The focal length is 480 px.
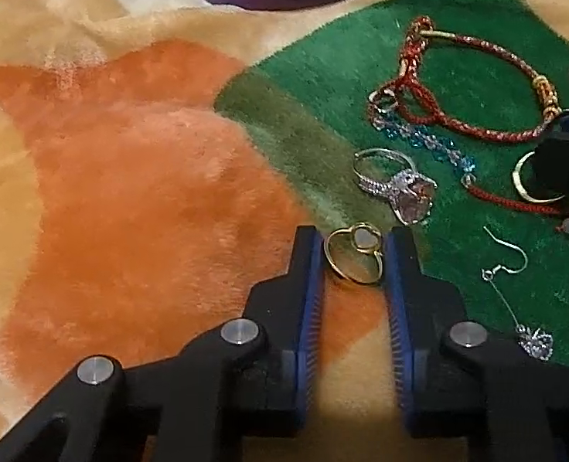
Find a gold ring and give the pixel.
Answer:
(354, 252)

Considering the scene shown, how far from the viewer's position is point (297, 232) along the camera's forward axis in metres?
0.119

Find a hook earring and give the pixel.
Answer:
(535, 343)

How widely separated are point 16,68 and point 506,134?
177 millimetres

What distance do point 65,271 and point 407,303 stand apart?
76 millimetres

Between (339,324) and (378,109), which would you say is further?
(378,109)

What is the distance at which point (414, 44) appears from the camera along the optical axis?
17.2 centimetres

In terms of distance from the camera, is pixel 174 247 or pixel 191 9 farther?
pixel 191 9

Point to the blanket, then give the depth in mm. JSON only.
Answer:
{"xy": [47, 151], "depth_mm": 115}

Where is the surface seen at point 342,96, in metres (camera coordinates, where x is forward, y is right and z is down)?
(0.166, 0.021, -0.048)

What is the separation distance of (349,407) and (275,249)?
0.140 ft

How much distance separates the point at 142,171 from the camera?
0.390 ft

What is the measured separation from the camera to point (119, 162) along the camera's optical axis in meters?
0.119

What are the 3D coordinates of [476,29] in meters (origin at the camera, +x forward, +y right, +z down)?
(0.177, 0.081, -0.084)

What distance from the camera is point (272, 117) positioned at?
0.158 meters

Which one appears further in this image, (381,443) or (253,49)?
(253,49)

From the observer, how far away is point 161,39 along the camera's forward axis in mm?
179

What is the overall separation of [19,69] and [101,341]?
0.108 metres

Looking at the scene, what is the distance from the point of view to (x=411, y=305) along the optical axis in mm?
94

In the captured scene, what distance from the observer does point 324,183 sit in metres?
0.142

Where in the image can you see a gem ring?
(395,180)
